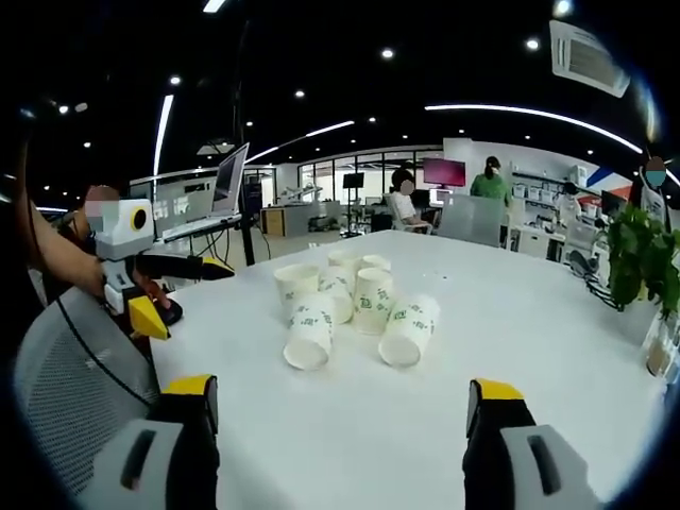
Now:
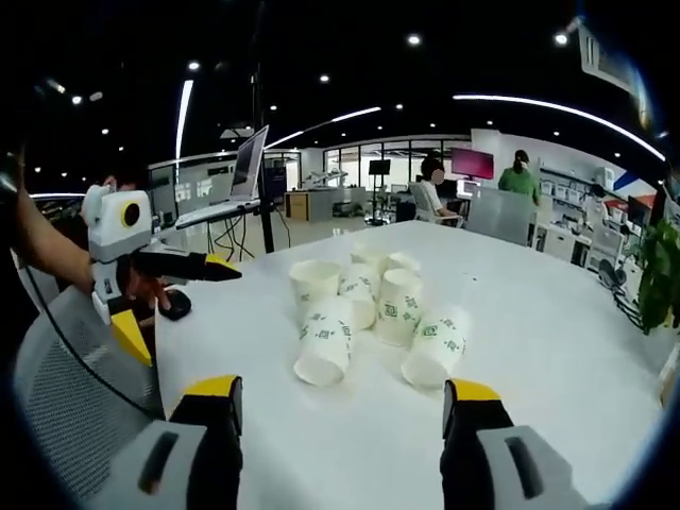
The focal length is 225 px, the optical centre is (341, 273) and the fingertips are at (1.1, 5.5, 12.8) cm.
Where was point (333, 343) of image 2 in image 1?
[317, 329]
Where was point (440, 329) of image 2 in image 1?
[408, 313]
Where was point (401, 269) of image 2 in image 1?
[373, 268]
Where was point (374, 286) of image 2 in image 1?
[350, 284]
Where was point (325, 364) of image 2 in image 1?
[311, 347]
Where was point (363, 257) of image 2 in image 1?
[340, 260]
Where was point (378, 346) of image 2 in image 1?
[357, 336]
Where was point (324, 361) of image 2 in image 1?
[310, 344]
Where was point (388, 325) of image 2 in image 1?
[364, 316]
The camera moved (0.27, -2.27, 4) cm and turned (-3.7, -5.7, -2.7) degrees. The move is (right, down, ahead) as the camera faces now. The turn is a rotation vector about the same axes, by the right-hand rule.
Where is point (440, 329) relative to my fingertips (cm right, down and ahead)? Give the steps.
In image 1: (408, 313)
Lens distortion: too large to triangulate
Depth by eye ≈ 21.1 cm
Right of the camera ≈ 10.3 cm
Down from the camera ≈ 5.8 cm
From the fingertips = (right, down, depth) - fingertips = (10.3, 5.8, 21.1) - (1.1, 5.5, 12.8) = (9.2, 0.3, 8.3) cm
Between the fingers? no
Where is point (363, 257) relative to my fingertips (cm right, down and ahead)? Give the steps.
In image 1: (340, 260)
Lens distortion: small
With the camera's turn undone = (340, 260) rotated by (3.7, 5.7, 2.7) degrees = (363, 246)
Parallax in y = 246 - 257 = -11 px
Pixels from centre = 246 - 273 = -27 px
Depth = (focal length × move down - pixels from centre × move ahead) / parallax = (225 × (-2.27) - (-27) × 4) / (-11) = (-510.75 - (-108)) / (-11) = -402.75 / (-11) = 36.6 cm
Right of the camera = (x - centre x) × depth / focal length = (363 - 341) × 36.6 / 225 = 3.6 cm
Down from the camera = (y - centre y) × depth / focal length = (257 - 273) × 36.6 / 225 = -2.6 cm
From the fingertips = (right, down, depth) - fingertips = (3.6, -2.6, 36.6) - (1.1, 5.5, 12.8) = (2.5, -8.1, 23.8) cm
Between the fingers? no
